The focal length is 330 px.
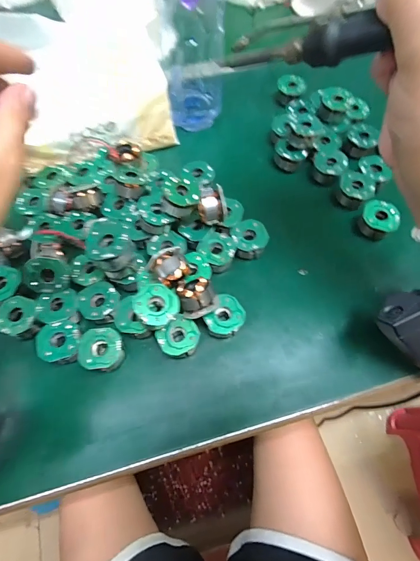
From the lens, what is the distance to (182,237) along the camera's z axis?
11.40 inches

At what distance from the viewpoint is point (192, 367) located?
26.1 centimetres

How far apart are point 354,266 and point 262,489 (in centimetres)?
34.4

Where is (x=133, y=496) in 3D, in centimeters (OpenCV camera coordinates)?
(-10.9, 30.6, 46.8)

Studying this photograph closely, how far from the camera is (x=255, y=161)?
35.6cm

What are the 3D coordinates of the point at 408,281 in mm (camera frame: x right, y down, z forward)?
(170, 1, 281)

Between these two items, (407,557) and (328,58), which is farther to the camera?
(407,557)

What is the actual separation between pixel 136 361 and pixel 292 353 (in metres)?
0.13

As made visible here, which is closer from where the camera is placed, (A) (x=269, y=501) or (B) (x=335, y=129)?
(B) (x=335, y=129)

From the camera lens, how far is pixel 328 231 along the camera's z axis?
0.32 meters

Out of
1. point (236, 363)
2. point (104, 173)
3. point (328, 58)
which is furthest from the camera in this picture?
point (104, 173)

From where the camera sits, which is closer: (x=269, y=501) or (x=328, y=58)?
(x=328, y=58)

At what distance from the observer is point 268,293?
0.950 feet

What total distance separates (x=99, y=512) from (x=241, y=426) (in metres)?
0.31

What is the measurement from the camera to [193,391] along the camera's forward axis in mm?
255

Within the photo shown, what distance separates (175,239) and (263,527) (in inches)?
15.74

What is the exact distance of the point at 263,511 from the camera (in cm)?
44.3

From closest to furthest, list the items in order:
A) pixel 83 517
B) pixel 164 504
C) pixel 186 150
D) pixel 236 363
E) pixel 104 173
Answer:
pixel 236 363
pixel 104 173
pixel 186 150
pixel 83 517
pixel 164 504

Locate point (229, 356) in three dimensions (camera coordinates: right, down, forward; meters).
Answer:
(0.015, 0.061, 0.265)

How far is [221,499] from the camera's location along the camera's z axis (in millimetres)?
767

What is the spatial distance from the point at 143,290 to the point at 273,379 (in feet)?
0.39

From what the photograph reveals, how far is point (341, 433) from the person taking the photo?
95.6 cm

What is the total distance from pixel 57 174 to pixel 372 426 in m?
1.02
